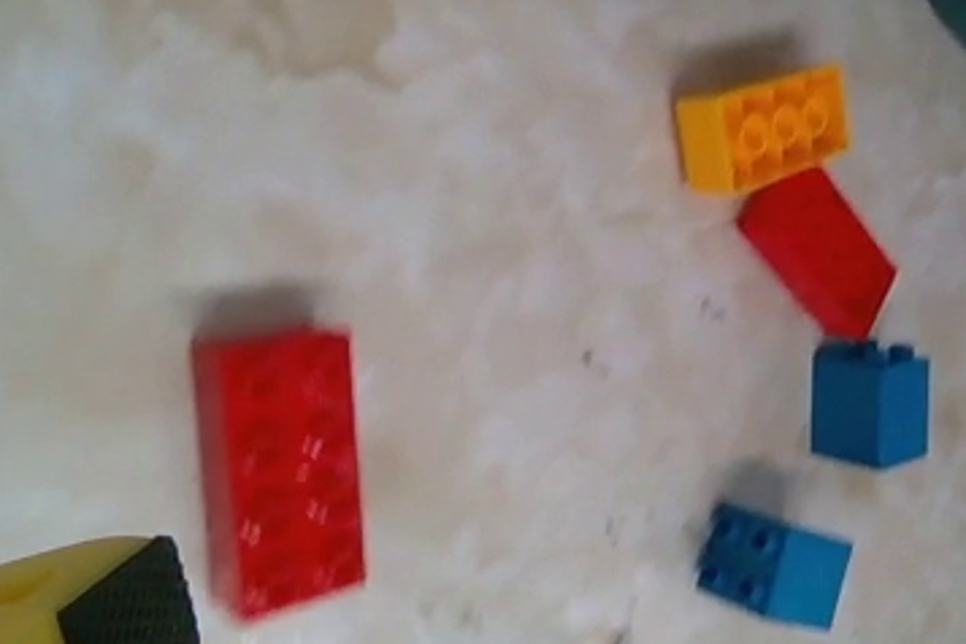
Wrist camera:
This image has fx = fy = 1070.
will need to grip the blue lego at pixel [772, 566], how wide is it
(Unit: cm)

2.9cm

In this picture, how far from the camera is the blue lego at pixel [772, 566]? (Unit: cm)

34.8cm

